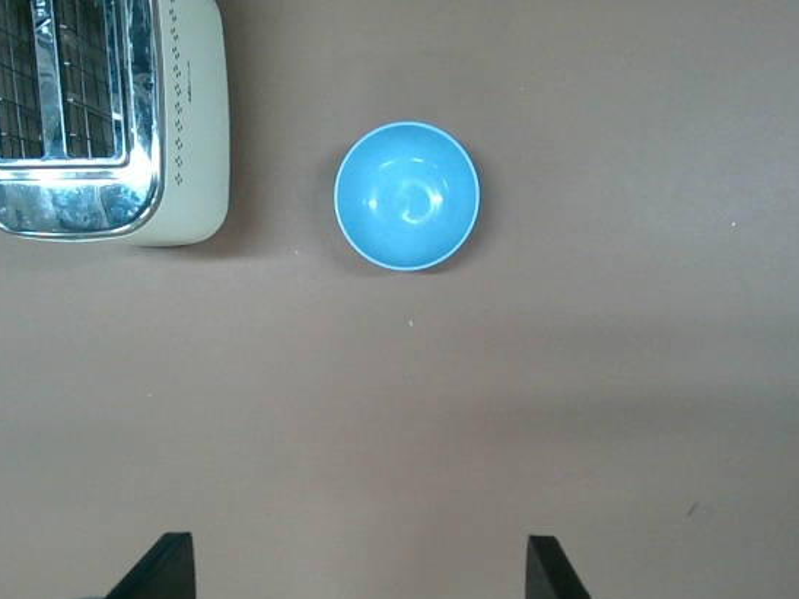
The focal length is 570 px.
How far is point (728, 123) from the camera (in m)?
0.555
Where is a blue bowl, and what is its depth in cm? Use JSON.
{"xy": [408, 193], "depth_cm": 56.0}
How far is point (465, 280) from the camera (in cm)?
58.9
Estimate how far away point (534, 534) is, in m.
0.631
